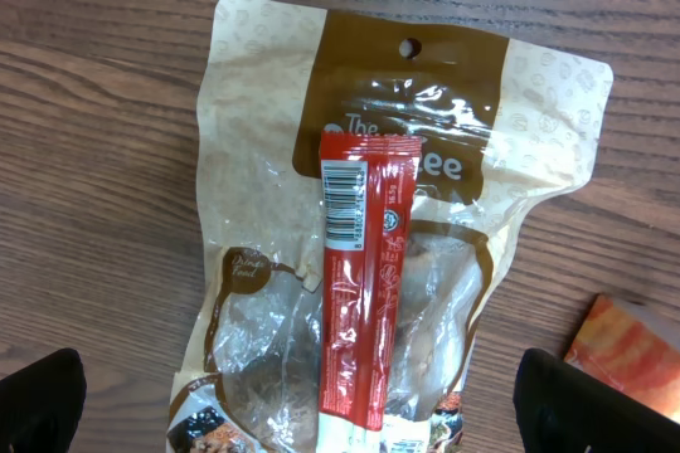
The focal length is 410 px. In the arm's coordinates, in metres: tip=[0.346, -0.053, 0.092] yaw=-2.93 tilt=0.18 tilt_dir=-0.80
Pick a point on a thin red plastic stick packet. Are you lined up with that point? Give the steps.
Thin red plastic stick packet: at (370, 162)
Where the gripper would land: (307, 259)
Offset right in the image ≈ 0.022 m
Offset up in the image ≈ 0.040 m
Image right, in the arm's axes = (cos(yaw), sin(yaw)) = (cos(-2.93), sin(-2.93)) = (-0.978, -0.210)
Image up, in the arm's axes = (-sin(yaw), cos(yaw)) = (0.210, -0.978)
Move = offset right × image right + offset up × image up = 0.022 × (-0.978, -0.210) + 0.040 × (0.210, -0.978) = (-0.013, -0.044) m
New position = tip + move = (0.346, -0.053) + (-0.013, -0.044) = (0.333, -0.097) m
Length of the move = √((-0.013)² + (-0.044)²) = 0.046 m
Lined up (within 0.02 m)? 0.046 ≥ 0.02, so no
